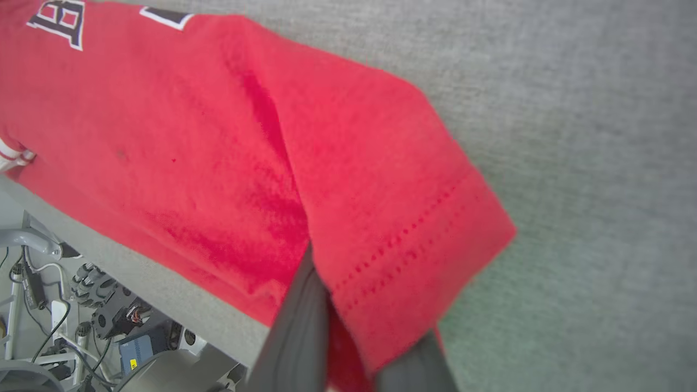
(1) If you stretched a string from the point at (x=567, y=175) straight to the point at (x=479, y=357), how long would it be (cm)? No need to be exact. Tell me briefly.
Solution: Close to 8 centimeters.
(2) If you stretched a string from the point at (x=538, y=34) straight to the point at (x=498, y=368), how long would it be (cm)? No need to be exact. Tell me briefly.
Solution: Close to 13 centimeters.
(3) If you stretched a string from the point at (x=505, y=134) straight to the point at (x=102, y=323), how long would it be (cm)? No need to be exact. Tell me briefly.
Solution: Close to 69 centimeters.
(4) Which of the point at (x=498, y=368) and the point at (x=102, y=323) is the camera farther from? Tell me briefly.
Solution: the point at (x=102, y=323)
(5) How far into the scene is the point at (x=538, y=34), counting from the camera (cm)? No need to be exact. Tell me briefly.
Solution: Looks like 9 centimeters.
